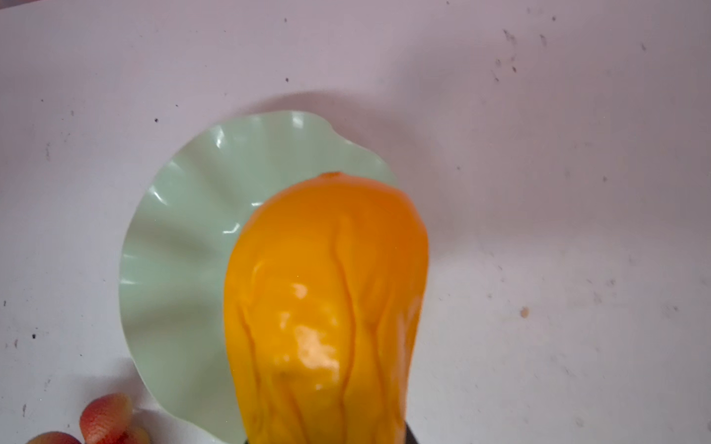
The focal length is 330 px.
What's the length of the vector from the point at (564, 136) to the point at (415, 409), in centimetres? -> 24.2
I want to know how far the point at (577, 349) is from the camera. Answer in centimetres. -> 25.5
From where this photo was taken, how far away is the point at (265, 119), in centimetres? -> 27.6
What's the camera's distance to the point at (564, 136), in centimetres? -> 29.5
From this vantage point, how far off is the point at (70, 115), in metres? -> 0.372
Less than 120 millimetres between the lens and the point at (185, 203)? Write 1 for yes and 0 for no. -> 0
